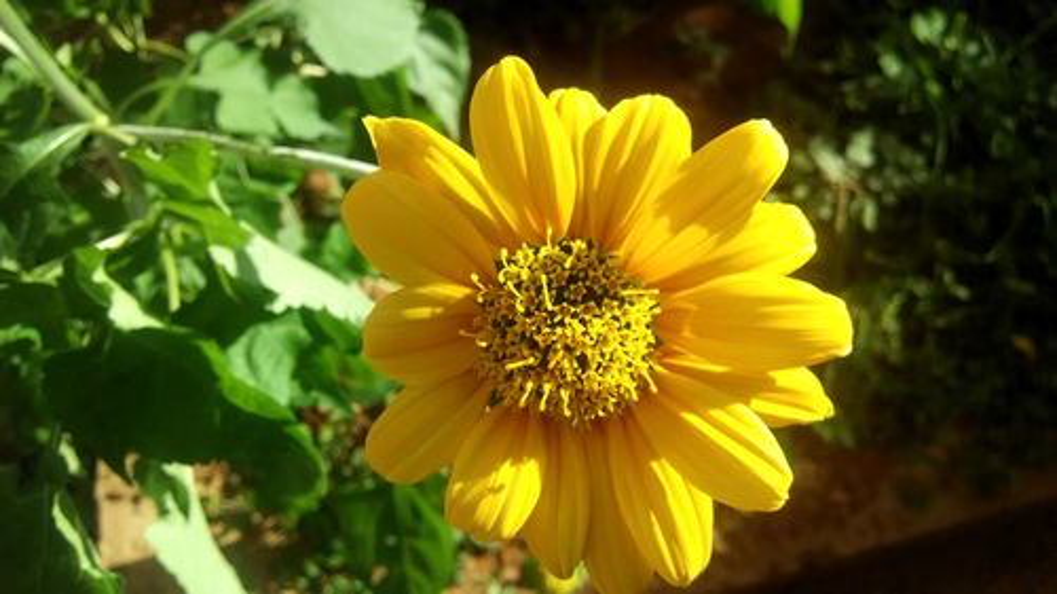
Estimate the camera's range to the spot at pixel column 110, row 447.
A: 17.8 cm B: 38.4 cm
B
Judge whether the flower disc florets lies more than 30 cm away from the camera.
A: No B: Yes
B
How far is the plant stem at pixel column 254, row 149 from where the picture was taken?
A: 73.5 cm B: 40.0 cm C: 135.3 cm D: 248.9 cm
B
